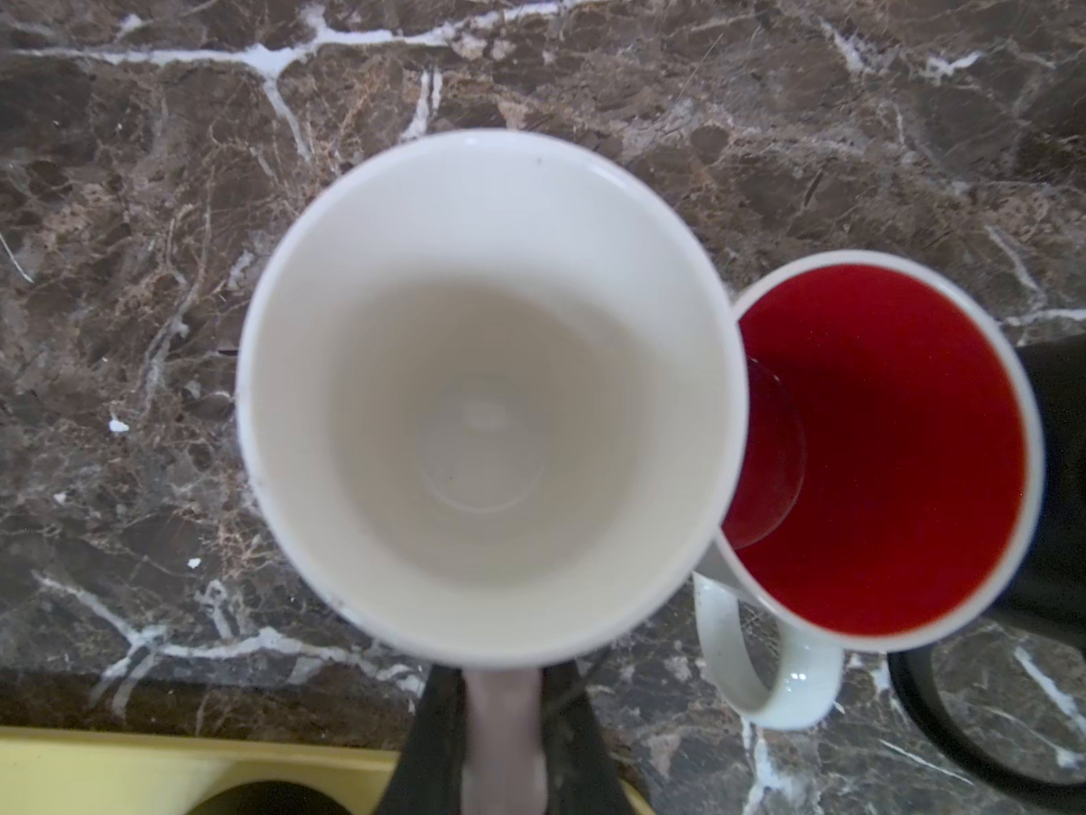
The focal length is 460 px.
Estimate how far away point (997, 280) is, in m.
0.20
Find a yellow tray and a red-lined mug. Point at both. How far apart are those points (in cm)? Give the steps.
Yellow tray: at (186, 771), depth ~ 15.9 cm
Red-lined mug: at (879, 524), depth ~ 13.5 cm
Offset across the image ~ 23.9 cm
Depth offset = 15.9 - 13.5 = 2.4 cm
Straight-line distance = sqrt(offset across the image**2 + depth offset**2) = sqrt(23.9**2 + 2.4**2) = 24.0 cm
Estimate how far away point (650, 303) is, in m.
0.09
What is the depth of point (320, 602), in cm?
17.1
